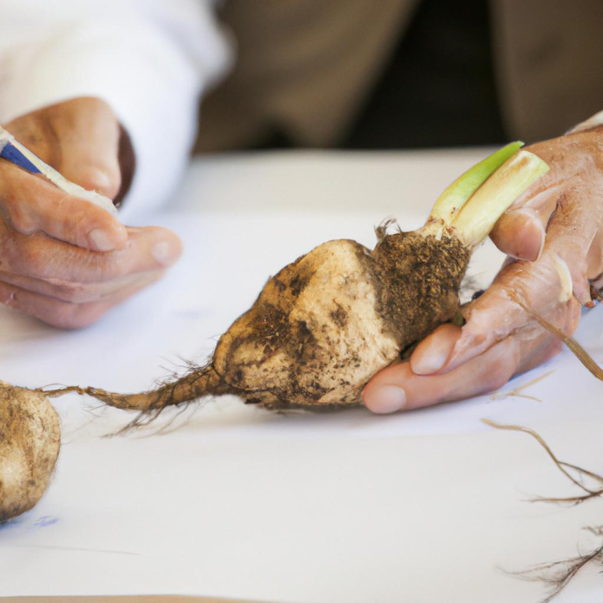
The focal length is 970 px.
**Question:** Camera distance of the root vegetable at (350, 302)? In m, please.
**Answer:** About 0.386 meters from the camera.

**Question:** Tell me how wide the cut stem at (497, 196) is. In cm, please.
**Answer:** Around 1.4 centimeters, I'd say.

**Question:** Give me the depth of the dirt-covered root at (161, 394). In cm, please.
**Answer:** I'd estimate 38.6 centimeters.

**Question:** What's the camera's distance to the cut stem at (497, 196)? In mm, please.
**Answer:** Looks like 385 millimeters.

